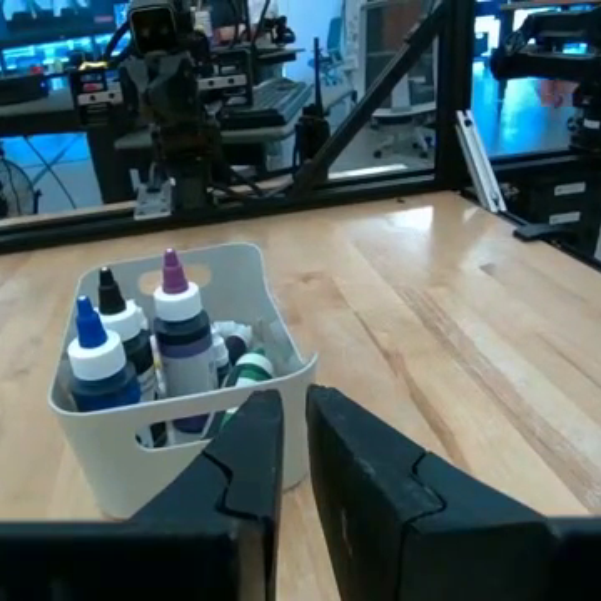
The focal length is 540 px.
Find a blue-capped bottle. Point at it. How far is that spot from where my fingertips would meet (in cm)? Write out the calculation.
Where the fingertips would meet: at (288, 401), depth ≈ 11.0 cm
Blue-capped bottle: at (106, 386), depth ≈ 26.9 cm
Ahead = object depth − fingertip depth = 26.9 − 11.0 = 15.9 cm
Right of the fingertips ≈ -7.6 cm
Down from the fingertips ≈ 2.0 cm
Straight-line distance = √(ahead² + right² + down²) = √(15.9² + (-7.6)² + 2.0²) = 17.7 cm
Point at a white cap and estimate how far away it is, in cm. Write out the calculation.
Position in the image: (179, 306)
Opposite edges: (156, 305), (199, 300)
Size in pixels = √((199 − 156)² + (305 − 300)²) = 43 px
True size ≈ 2.5 cm
Depth = focal length × true size / size in pixels = 540 × 2.5 / 43 = 31.4 cm
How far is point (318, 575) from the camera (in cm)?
25.6
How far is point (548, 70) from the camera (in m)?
0.79
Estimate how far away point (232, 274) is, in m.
0.43
